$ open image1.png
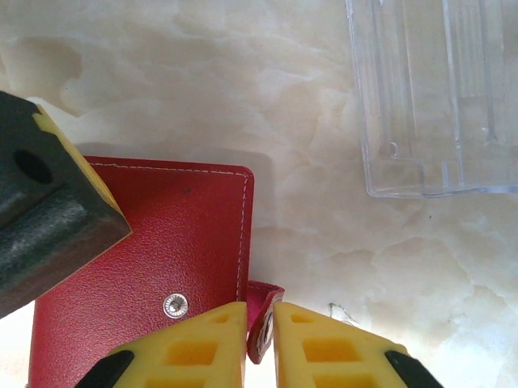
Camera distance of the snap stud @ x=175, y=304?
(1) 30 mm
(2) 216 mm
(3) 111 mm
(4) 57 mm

3

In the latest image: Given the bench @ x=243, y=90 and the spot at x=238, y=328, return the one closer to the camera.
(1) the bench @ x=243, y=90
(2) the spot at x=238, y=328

2

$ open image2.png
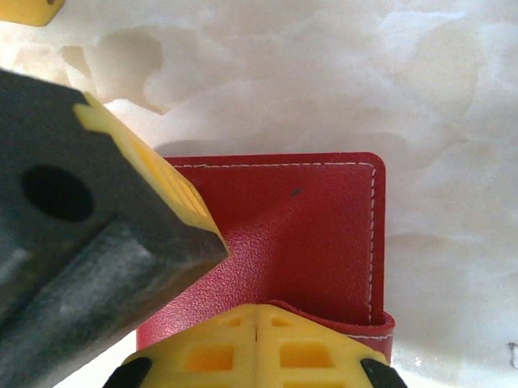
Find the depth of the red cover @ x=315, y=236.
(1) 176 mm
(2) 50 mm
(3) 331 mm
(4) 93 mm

4

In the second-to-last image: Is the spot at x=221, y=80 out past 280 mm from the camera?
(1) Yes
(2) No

2

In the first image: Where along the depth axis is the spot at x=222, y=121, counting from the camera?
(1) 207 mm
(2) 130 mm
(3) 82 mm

2

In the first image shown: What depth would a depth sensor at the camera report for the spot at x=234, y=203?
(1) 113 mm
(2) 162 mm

1

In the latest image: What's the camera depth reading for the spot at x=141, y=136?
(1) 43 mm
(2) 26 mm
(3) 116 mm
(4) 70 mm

3

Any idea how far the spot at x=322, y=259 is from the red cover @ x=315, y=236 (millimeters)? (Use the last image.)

7 mm

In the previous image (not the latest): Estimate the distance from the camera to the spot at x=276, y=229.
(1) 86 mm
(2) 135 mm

2

